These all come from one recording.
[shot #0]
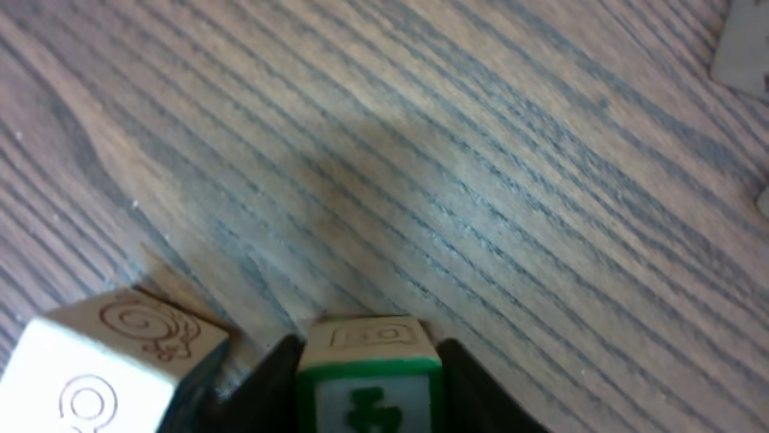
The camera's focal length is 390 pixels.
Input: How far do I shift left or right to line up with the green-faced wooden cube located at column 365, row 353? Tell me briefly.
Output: Estimate: 0.3 centimeters to the left.
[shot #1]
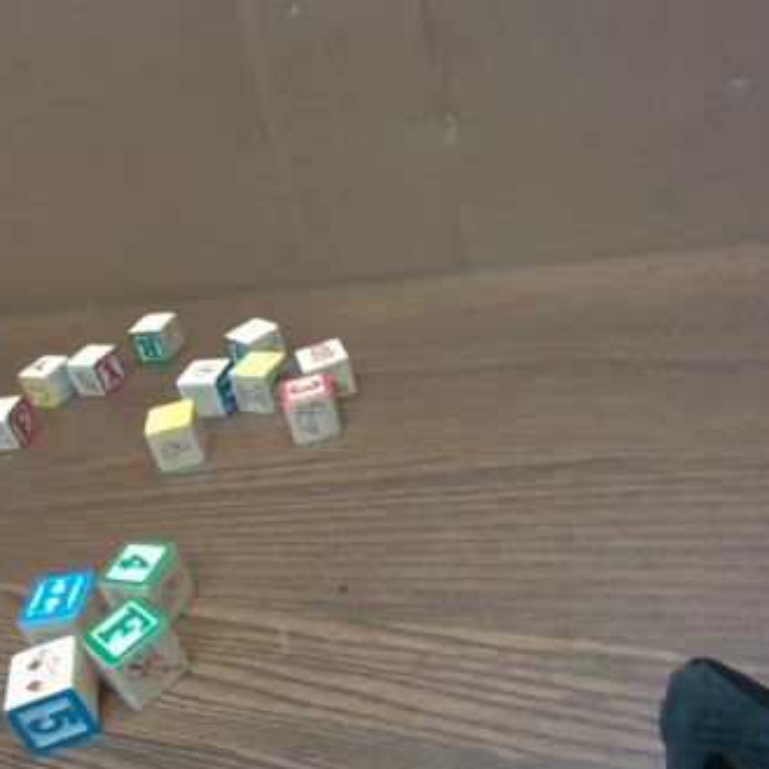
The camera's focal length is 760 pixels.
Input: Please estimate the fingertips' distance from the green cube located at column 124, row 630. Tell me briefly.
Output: I estimate 24.8 centimeters.
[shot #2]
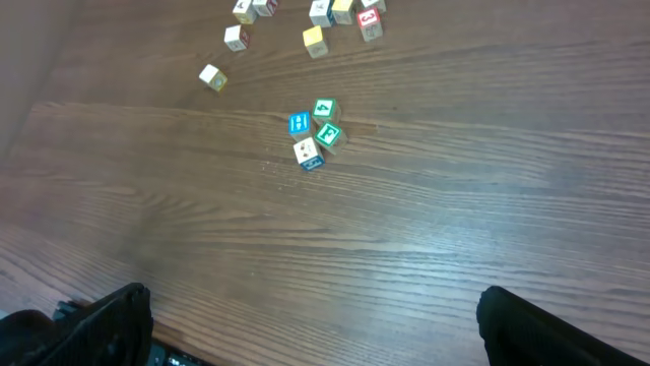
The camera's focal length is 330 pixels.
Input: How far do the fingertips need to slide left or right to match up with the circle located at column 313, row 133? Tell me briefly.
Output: Close to 1.5 centimeters to the left.
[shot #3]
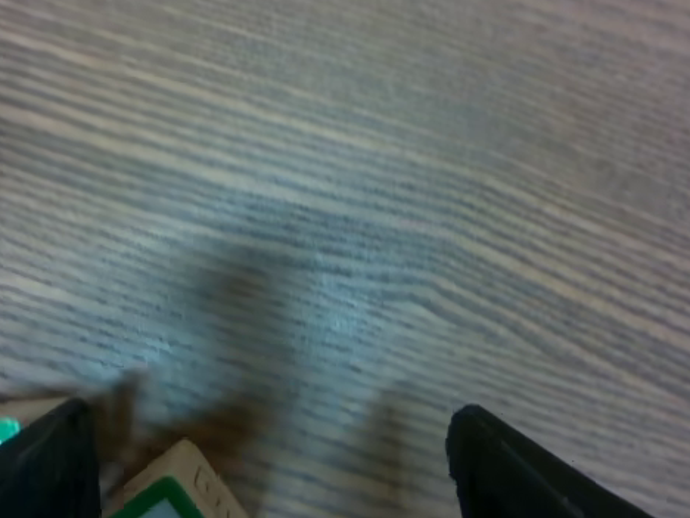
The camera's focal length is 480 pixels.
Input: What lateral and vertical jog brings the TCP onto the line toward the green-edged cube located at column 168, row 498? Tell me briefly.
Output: You'd go 2.2 centimeters to the left and 0.8 centimeters down.
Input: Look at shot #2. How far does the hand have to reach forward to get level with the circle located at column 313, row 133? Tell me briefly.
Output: Around 38.4 centimeters forward.
